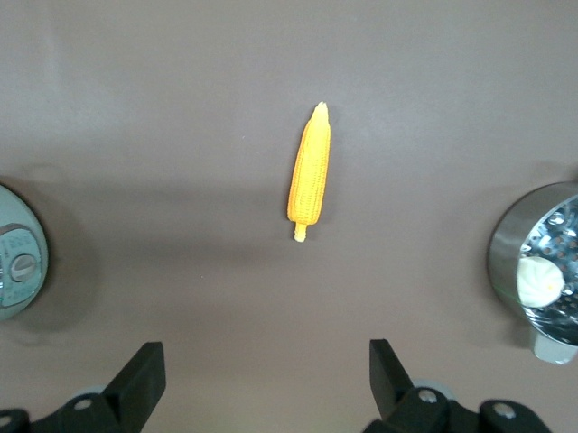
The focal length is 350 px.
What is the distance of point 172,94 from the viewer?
53.0 centimetres

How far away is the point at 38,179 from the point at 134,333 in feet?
0.994

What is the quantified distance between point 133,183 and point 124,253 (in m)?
0.120

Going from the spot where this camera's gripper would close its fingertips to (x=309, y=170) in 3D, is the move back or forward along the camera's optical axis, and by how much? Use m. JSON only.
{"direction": "forward", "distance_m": 0.339}

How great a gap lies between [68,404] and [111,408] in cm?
1.2

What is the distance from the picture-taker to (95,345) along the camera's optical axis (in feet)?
2.042

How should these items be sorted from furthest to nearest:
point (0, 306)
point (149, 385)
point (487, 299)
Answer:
point (487, 299), point (0, 306), point (149, 385)

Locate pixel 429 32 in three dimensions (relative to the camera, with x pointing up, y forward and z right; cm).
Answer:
(26.7, 49.7, 19.8)

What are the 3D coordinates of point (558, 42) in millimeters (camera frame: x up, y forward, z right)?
(249, 493, 380)

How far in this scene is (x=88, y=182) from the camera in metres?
0.564

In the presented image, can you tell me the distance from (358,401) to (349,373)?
0.061 m

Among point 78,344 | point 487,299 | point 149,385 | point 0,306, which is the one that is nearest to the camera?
point 149,385

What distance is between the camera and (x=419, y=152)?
1.744ft

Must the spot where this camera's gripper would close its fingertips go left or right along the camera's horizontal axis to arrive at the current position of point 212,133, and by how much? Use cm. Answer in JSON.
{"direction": "left", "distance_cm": 11.1}

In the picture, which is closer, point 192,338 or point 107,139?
point 107,139

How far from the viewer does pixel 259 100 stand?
0.527m

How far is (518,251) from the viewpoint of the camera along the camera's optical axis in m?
0.493

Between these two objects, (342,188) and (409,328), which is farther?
(409,328)

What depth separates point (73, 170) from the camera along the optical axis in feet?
1.839

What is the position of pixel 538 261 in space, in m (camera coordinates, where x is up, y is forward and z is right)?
(-0.068, 0.541, 0.387)

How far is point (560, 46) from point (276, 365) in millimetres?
661

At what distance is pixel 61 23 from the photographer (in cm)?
51.7

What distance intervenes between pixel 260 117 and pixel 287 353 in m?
0.399

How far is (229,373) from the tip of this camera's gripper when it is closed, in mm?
518

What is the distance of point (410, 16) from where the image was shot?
19.47 inches

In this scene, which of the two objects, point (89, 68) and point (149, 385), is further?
point (89, 68)

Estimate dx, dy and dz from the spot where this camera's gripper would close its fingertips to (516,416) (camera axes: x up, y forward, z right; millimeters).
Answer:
(7, -72, 70)
